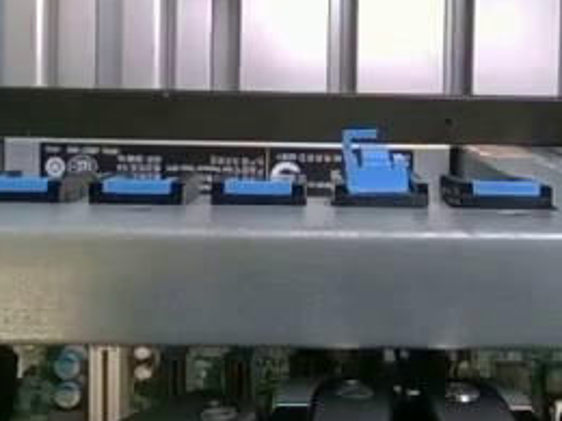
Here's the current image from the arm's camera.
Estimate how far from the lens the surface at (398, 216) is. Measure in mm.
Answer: It's 129 millimetres away.
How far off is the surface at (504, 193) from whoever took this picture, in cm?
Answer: 13.8 centimetres or so.
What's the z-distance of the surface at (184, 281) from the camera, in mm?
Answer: About 119 millimetres.
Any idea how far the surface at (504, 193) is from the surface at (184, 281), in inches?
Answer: That's roughly 2.2 inches.
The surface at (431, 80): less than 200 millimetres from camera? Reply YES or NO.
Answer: NO
